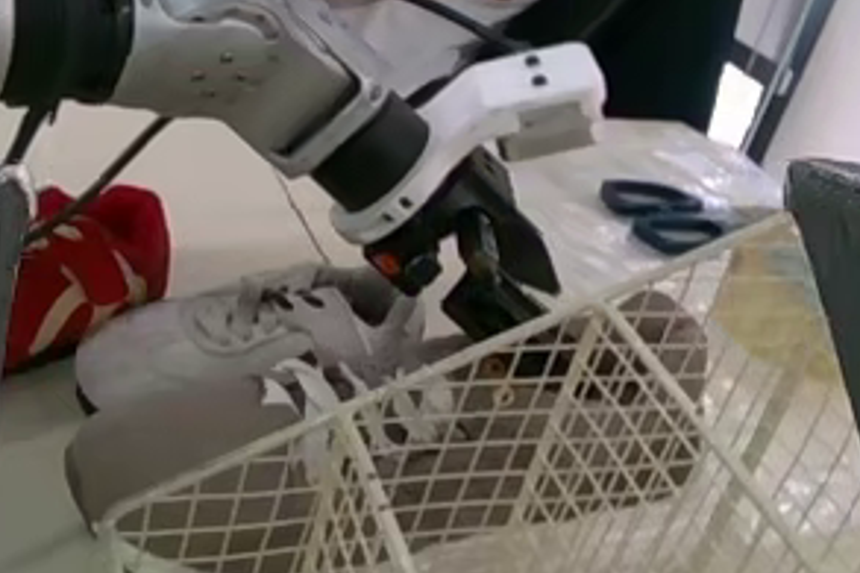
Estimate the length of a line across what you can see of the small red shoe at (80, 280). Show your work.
Real size ~ 4.8 cm
Opposite edges: (50, 230), (105, 320)
Apparent size = sqrt((105 - 50)**2 + (320 - 230)**2) = 105 px
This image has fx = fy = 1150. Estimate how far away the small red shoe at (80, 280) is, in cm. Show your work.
Distance = focal length * real size / apparent size = 1150 * 4.8 / 105 = 52.6 cm
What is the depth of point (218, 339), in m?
0.501
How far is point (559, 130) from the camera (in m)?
0.440
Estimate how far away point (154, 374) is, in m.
0.486
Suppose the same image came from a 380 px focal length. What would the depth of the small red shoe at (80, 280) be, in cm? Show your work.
Distance = focal length * real size / apparent size = 380 * 4.8 / 105 = 17.4 cm
